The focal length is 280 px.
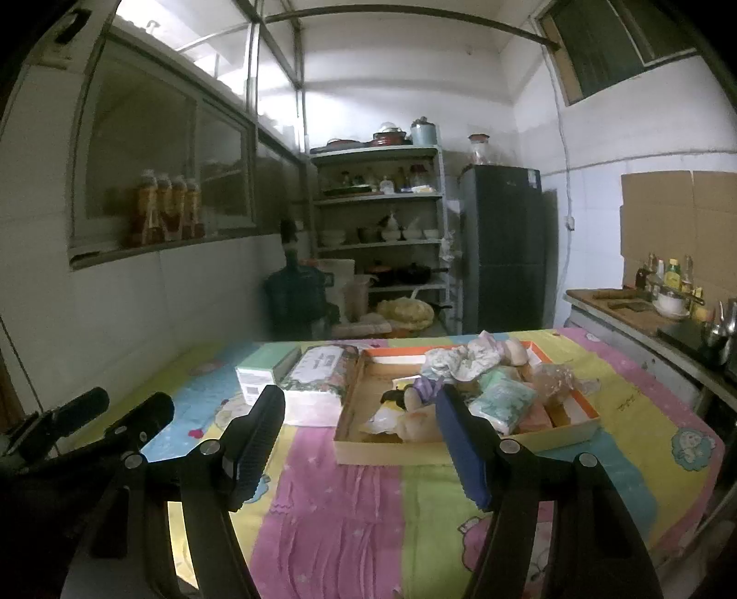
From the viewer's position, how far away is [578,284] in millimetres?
1597

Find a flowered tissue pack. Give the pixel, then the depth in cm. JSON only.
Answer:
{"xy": [317, 375], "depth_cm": 34.4}

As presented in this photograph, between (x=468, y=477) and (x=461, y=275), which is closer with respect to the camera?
(x=468, y=477)

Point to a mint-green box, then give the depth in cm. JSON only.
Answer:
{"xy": [263, 371], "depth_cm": 35.6}

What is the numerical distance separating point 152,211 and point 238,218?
684 mm

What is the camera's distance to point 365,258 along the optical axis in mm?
2294

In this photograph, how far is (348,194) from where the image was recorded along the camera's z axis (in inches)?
78.42

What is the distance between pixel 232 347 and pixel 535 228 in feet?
6.807

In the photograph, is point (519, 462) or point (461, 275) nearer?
point (519, 462)

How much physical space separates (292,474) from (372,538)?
11.5 centimetres

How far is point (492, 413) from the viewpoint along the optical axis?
0.252 metres

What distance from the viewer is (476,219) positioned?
5.859 ft

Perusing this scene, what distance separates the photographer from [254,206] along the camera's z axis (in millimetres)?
1276

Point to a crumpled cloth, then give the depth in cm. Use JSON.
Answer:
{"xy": [461, 357], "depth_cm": 34.0}

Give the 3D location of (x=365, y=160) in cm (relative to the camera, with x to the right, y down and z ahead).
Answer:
(2.2, -127.3, 210.7)

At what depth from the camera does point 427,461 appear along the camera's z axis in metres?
0.250

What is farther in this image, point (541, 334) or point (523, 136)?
point (523, 136)

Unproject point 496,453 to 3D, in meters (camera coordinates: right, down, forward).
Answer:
(0.041, 0.043, 0.073)

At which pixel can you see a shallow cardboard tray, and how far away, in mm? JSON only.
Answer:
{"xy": [414, 449], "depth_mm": 247}

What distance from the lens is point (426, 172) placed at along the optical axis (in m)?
2.099

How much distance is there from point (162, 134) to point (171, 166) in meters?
0.111

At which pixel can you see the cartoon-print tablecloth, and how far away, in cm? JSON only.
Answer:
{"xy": [331, 530], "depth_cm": 18.9}

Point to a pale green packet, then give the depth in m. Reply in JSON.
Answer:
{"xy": [502, 398], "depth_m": 0.266}
